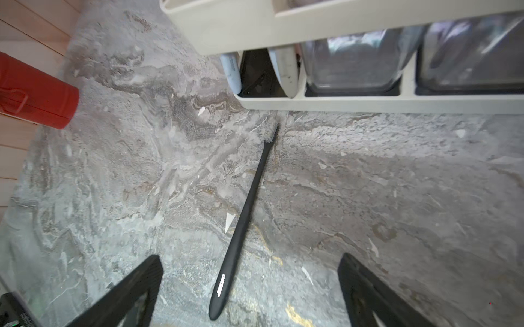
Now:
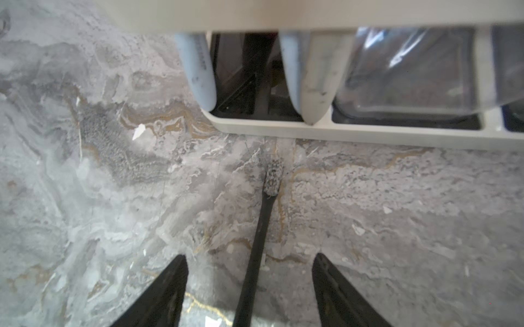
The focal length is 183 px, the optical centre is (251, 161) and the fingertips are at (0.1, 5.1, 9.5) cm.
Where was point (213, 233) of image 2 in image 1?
[235, 166]
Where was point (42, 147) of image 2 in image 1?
[153, 121]
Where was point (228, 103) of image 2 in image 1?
[249, 90]
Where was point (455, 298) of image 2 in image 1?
[384, 210]
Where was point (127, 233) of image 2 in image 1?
[191, 166]
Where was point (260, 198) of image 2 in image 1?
[263, 146]
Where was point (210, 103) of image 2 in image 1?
[237, 89]
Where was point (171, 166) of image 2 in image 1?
[216, 129]
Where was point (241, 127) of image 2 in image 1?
[254, 103]
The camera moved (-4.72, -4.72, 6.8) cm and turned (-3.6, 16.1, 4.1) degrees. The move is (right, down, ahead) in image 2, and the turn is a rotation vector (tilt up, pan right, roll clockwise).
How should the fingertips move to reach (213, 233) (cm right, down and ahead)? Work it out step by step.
Same point in image 1: (235, 166)
Lens distortion: small
Corrected for the turn = (235, 166) rotated by (3.6, -16.1, -4.1) degrees = (180, 158)
Disparity in y = 158 - 233 = -75 px
Pixels from centre = 158 - 161 = -3 px
Depth = (focal length · move down - pixels from centre · move ahead) / disparity = (183 · (-4.72) - (-3) · 6.8) / (-75) = (-863.76 - (-20.4)) / (-75) = -843.36 / (-75) = 11.2 cm
Right of the camera ≈ -2.4 cm
Down from the camera ≈ 4.1 cm
Offset = (right, down, depth) - fingertips = (-2.4, 4.1, 11.2) - (0.1, 5.1, 9.5) = (-2.5, -1.0, 1.7) cm
Would the fingertips close on that exact spot? no
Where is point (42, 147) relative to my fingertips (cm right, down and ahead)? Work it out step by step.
Same point in image 1: (153, 121)
Lens distortion: small, but non-square pixels can throw off triangulation
Estimated depth ≈ 14.9 cm
Right of the camera = (x - centre x) · depth / focal length = (42 - 251) · 14.9 / 183 = -17.0 cm
Down from the camera = (y - centre y) · depth / focal length = (147 - 161) · 14.9 / 183 = -1.1 cm
Offset = (right, down, depth) - fingertips = (-17.0, -1.1, 14.9) - (0.1, 5.1, 9.5) = (-17.1, -6.2, 5.4) cm
Would the fingertips close on that exact spot? no
